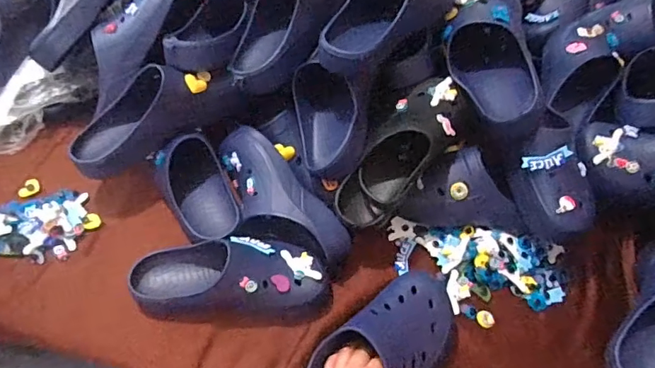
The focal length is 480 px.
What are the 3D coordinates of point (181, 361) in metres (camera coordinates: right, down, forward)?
(-0.192, 0.233, 0.627)

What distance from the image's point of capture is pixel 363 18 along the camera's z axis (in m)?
0.655

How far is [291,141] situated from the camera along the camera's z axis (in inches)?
28.39

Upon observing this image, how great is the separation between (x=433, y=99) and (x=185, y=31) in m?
0.394

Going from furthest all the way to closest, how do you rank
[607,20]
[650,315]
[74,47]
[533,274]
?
1. [607,20]
2. [74,47]
3. [533,274]
4. [650,315]

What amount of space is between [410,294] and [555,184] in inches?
10.13

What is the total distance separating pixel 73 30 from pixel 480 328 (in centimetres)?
78.0

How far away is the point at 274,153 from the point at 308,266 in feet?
0.551

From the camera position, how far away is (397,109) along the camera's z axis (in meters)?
0.696

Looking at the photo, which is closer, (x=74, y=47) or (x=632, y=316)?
(x=632, y=316)

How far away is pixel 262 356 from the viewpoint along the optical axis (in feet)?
2.001

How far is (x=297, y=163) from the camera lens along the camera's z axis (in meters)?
0.714

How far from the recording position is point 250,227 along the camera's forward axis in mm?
717

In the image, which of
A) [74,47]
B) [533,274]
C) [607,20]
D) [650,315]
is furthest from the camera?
[607,20]

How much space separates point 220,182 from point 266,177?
86 millimetres

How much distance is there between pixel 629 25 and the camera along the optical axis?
0.916 m

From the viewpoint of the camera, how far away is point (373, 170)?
672 mm

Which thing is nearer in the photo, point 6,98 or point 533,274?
point 533,274

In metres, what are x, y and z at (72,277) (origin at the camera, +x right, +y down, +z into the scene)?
(-0.361, 0.132, 0.678)

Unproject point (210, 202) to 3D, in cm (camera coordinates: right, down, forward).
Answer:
(-17.2, 2.7, 70.1)

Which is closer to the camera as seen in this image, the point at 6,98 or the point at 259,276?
the point at 259,276

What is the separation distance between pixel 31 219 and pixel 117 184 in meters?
0.127

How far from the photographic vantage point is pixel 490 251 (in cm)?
71.1
